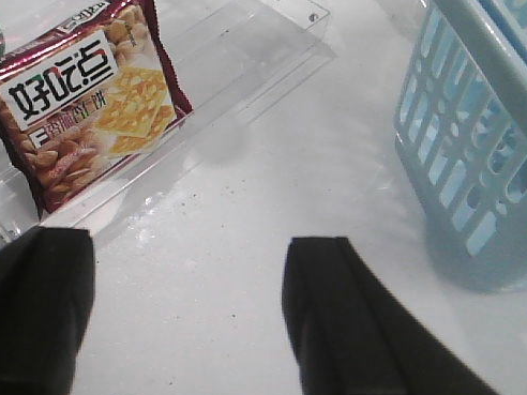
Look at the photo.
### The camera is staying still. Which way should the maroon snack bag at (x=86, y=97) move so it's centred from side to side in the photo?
right

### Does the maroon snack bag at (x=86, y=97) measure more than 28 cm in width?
no

